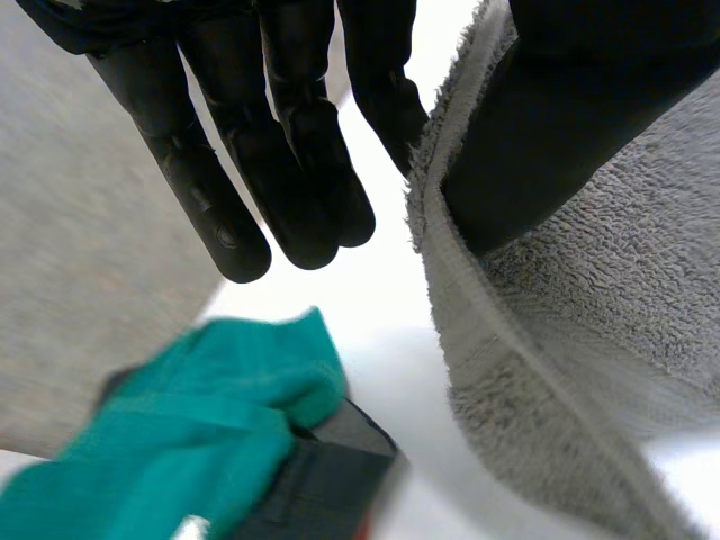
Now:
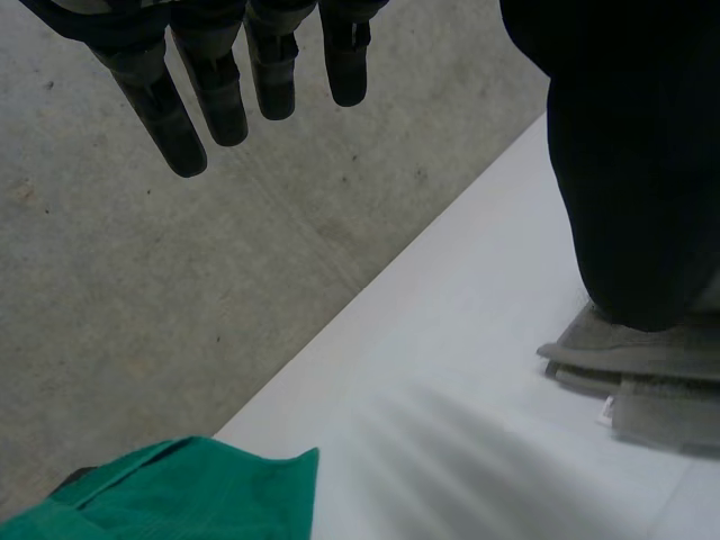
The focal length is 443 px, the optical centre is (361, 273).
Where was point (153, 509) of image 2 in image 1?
[220, 374]
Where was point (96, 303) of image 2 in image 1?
[39, 222]
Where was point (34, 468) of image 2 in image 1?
[34, 386]
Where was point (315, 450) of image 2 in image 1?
[315, 306]
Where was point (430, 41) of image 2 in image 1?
out of view
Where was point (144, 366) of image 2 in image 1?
[109, 273]
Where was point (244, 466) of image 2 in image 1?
[262, 331]
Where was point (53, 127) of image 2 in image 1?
out of view
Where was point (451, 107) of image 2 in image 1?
out of view
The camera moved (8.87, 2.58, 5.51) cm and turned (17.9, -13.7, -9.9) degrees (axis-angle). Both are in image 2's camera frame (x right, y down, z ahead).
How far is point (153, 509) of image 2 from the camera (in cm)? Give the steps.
In image 1: (220, 374)
Lens distortion: small
Corrected for the turn = (220, 374) rotated by (-17.9, 13.7, 9.9) degrees = (292, 506)
Parallax in x = 292 − 153 = 139 px
Pixels from centre = 292 − 361 = -69 px
Depth = (focal length × move right − pixels from centre × move ahead) ÷ parallax = (443 × 8.87 − (-69) × 5.51) ÷ 139 = (3929.41 − (-380.19)) ÷ 139 = 4309.6 ÷ 139 = 31.0 cm
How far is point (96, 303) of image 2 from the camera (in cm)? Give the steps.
In image 1: (39, 222)
Lens distortion: small
Corrected for the turn = (39, 222) rotated by (-17.9, 13.7, 9.9) degrees = (180, 320)
Parallax in x = 180 − 96 = 84 px
Pixels from centre = 180 − 361 = -181 px
Depth = (focal length × move right − pixels from centre × move ahead) ÷ parallax = (443 × 8.87 − (-181) × 5.51) ÷ 84 = (3929.41 − (-997.31)) ÷ 84 = 4926.72 ÷ 84 = 58.7 cm
